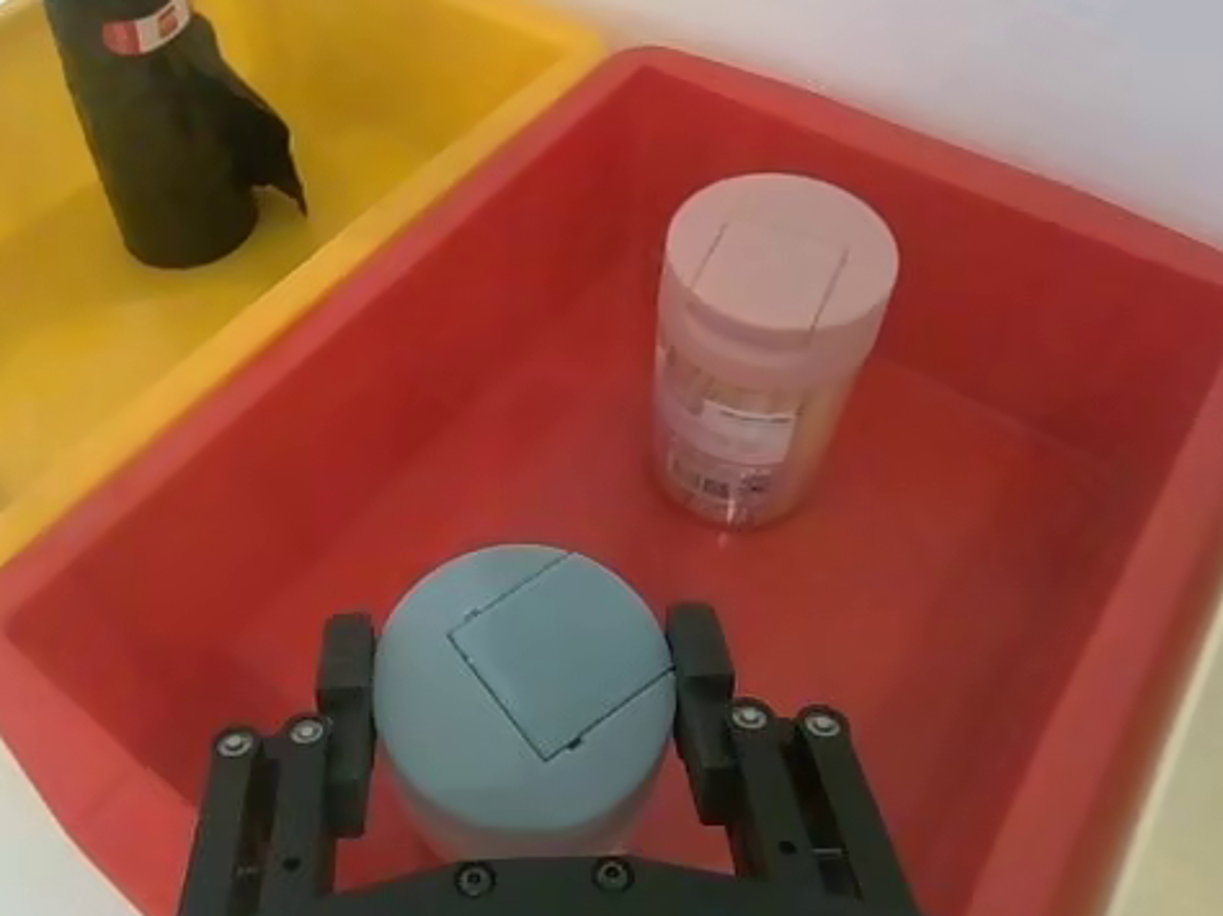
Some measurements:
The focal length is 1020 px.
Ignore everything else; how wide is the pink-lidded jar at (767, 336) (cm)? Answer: 4.7 centimetres
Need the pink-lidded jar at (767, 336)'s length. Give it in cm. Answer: 8.8 centimetres
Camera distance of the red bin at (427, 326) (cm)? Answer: 25.9 centimetres
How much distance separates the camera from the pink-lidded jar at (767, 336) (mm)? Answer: 210 millimetres
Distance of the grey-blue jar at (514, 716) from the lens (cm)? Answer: 15.7 centimetres
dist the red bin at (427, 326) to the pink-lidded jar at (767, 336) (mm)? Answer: 89 millimetres
